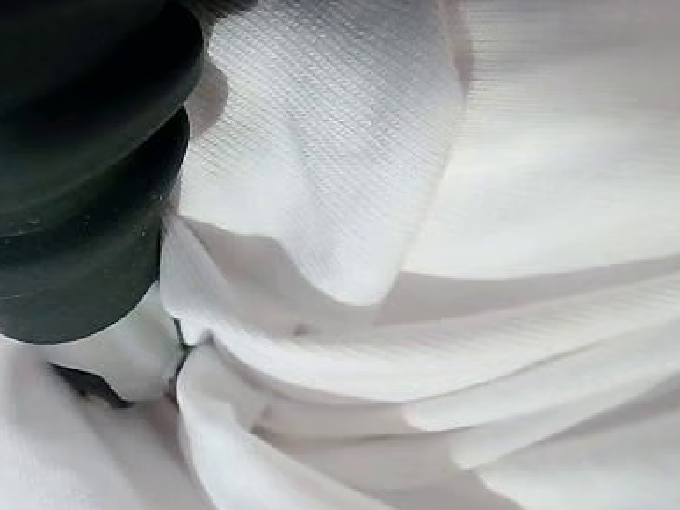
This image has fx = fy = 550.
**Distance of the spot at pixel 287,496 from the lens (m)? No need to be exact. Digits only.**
0.08

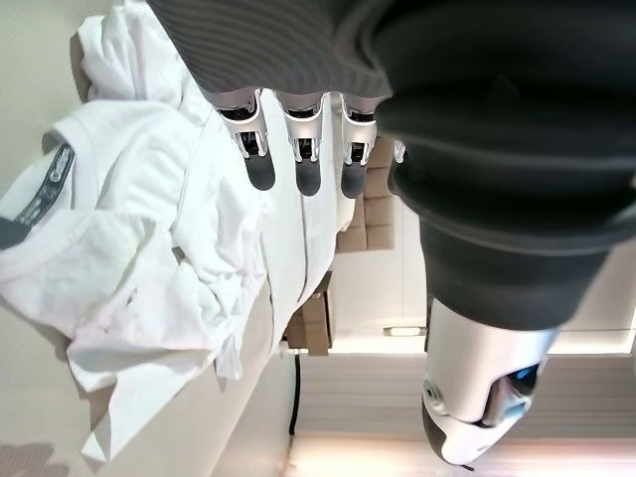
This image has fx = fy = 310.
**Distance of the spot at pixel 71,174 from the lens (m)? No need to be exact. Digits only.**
0.23

